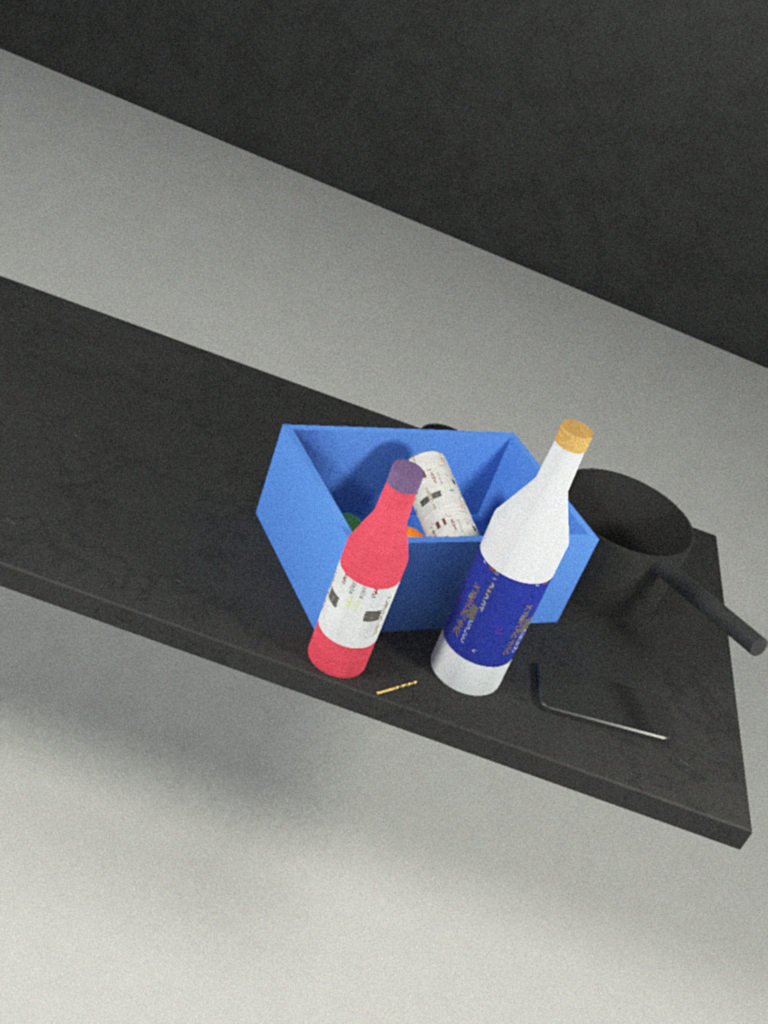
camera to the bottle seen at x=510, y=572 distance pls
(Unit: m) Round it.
1.1 m

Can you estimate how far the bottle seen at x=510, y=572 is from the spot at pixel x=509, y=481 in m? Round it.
0.3 m

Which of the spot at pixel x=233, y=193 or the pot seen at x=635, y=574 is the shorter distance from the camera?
the pot seen at x=635, y=574

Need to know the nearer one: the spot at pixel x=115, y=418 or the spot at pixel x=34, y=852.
the spot at pixel x=115, y=418

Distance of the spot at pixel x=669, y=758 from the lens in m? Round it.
1.2 m

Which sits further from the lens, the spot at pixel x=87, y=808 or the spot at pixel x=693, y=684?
the spot at pixel x=87, y=808

